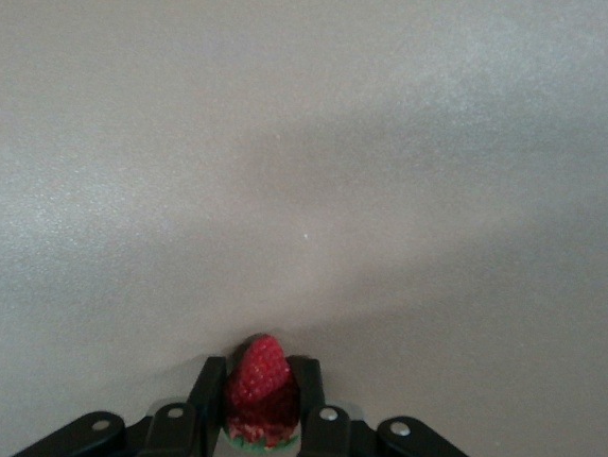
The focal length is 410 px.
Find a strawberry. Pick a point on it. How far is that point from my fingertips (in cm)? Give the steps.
Where the fingertips would meet: at (261, 398), depth ≈ 16.4 cm
Strawberry: at (261, 389), depth ≈ 14.3 cm
Forward = object depth − fingertip depth = 14.3 − 16.4 = -2.1 cm
Right of the fingertips ≈ 0.1 cm
Down from the fingertips ≈ -1.1 cm
Straight-line distance = √(forward² + right² + down²) = √((-2.1)² + 0.1² + (-1.1)²) = 2.4 cm
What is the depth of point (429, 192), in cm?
14.9
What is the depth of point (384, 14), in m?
0.140
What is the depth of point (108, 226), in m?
0.151
